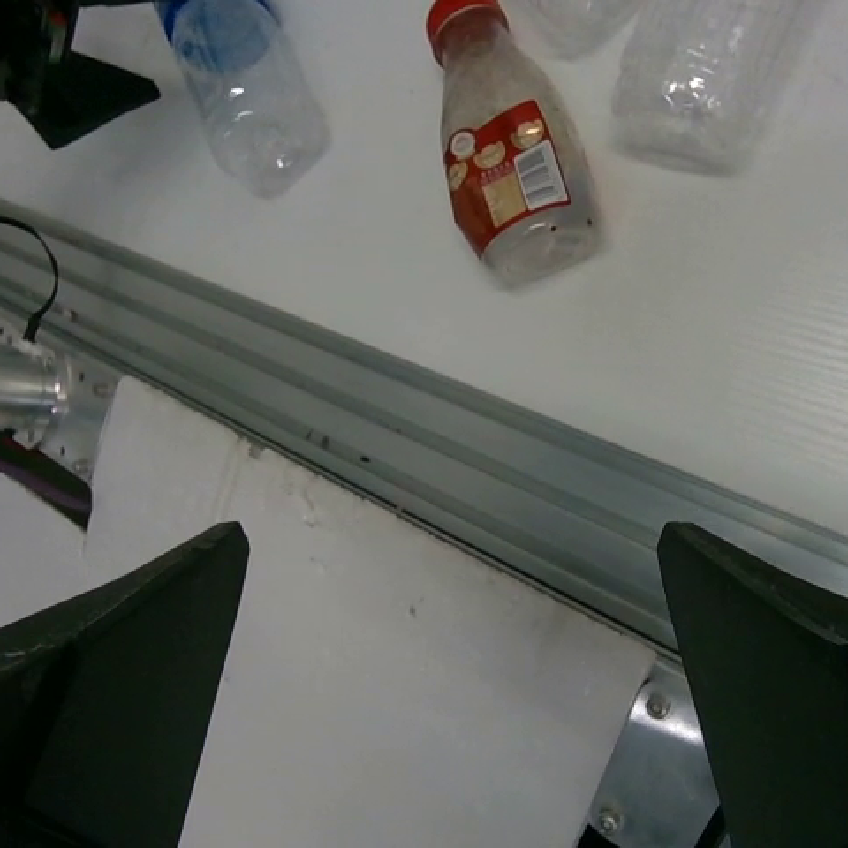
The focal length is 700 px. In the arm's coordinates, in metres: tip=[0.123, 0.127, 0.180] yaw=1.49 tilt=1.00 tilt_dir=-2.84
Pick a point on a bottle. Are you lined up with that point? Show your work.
Bottle: at (518, 181)
Going straight down, the gripper lands at: (665, 497)
Gap right in the image ≈ -0.047 m
Gap up in the image ≈ 0.139 m
Image right, in the arm's axes = (cos(yaw), sin(yaw)) = (cos(1.49), sin(1.49)) = (0.081, 0.997)
Image up, in the arm's axes = (-sin(yaw), cos(yaw)) = (-0.997, 0.081)
Move = gap right × image right + gap up × image up = -0.047 × (0.081, 0.997) + 0.139 × (-0.997, 0.081) = (-0.142, -0.036) m
New position = tip + move = (0.123, 0.127) + (-0.142, -0.036) = (-0.019, 0.091) m
Length of the move = √((-0.142)² + (-0.036)²) = 0.146 m
Lined up (within 0.02 m)? 0.146 ≥ 0.02, so no
